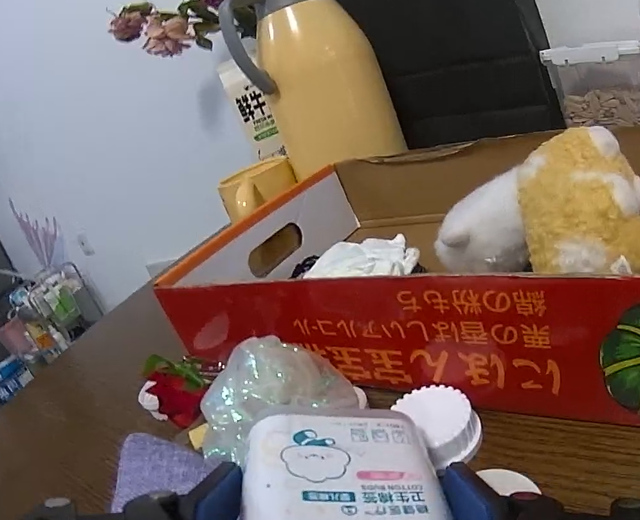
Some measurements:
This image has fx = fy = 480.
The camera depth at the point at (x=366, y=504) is 10.2 centimeters.
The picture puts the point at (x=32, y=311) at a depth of 168.6 centimeters.
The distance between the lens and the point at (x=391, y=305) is 18.7 centimeters.
